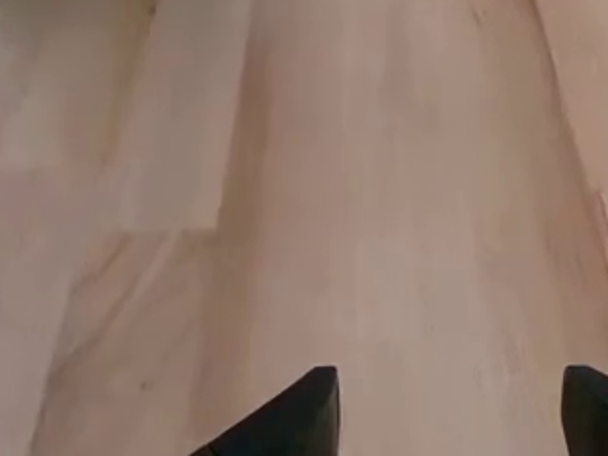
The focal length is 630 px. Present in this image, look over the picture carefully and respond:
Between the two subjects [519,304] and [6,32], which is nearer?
[519,304]

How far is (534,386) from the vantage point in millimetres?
186

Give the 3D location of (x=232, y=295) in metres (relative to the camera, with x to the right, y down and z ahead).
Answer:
(-0.023, 0.023, 0.221)

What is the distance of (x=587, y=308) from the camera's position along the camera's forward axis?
0.201 metres

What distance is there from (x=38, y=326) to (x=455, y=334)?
0.138m

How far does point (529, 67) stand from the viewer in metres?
0.279

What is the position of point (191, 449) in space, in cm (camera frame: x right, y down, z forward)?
(-3.3, 6.6, 18.9)

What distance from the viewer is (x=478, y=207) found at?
233mm

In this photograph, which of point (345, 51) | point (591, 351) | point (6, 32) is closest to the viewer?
point (591, 351)

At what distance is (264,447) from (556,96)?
23.9cm

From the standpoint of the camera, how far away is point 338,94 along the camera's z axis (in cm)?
27.9

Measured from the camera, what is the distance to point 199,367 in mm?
205

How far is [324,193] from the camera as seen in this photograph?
0.805ft

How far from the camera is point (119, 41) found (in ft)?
1.037

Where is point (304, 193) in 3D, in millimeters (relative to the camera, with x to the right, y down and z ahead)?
(1, -13, 246)

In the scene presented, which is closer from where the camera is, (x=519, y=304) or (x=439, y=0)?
(x=519, y=304)

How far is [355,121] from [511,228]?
8.2cm

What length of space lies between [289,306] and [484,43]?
0.534 feet

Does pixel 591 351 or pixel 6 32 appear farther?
pixel 6 32

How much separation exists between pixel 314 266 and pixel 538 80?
136 millimetres

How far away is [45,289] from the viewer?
9.12 inches

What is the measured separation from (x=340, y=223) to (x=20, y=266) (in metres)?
0.114

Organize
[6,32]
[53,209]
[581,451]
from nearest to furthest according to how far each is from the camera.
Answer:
[581,451], [53,209], [6,32]
